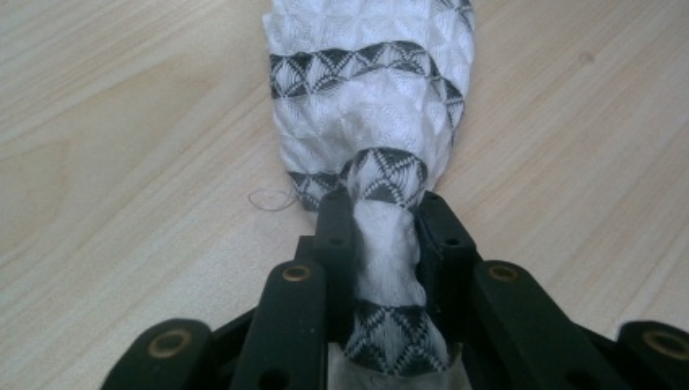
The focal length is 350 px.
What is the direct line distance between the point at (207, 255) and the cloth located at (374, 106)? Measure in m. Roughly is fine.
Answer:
0.07 meters
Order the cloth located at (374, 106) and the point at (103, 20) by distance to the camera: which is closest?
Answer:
The cloth located at (374, 106)
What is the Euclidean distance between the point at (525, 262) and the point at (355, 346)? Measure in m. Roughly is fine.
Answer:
0.07 meters
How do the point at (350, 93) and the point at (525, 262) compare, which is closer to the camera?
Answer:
The point at (350, 93)
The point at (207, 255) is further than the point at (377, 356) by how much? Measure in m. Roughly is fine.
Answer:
0.04 meters
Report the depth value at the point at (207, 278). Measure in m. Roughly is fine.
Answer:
0.11 meters
